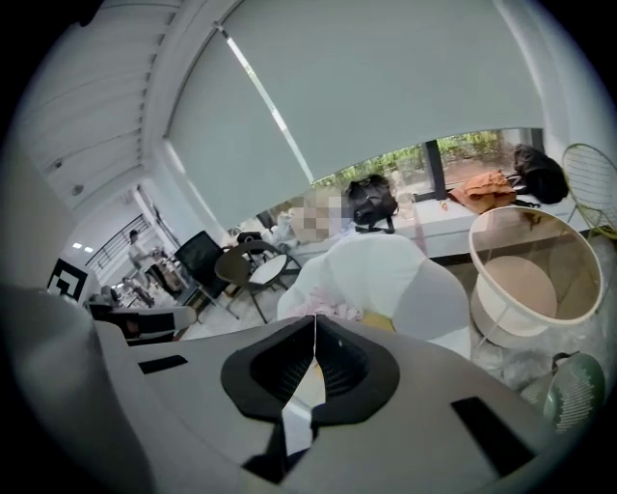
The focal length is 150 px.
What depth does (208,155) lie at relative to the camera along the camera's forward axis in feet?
3.948

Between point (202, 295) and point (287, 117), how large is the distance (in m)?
2.697

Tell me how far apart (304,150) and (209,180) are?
4.363 feet

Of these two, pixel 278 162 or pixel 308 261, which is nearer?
pixel 308 261

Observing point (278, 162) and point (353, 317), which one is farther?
point (278, 162)

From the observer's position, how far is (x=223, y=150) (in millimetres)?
1110

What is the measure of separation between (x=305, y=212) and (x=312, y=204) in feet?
0.356

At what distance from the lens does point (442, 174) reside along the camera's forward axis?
0.678 m

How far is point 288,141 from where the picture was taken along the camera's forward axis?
888 mm

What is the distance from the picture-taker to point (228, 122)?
0.899 meters

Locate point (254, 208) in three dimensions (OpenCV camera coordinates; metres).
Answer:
(-0.664, -0.408, 1.448)

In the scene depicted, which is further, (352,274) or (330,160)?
(330,160)

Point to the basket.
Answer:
(576,394)

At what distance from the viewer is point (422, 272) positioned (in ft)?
1.544

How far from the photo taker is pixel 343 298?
2.284 feet

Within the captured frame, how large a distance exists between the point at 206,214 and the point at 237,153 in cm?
123.1

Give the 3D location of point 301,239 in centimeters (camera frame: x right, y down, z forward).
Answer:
(-12.0, -5.9, 114.3)

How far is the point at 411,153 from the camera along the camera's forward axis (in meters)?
0.804
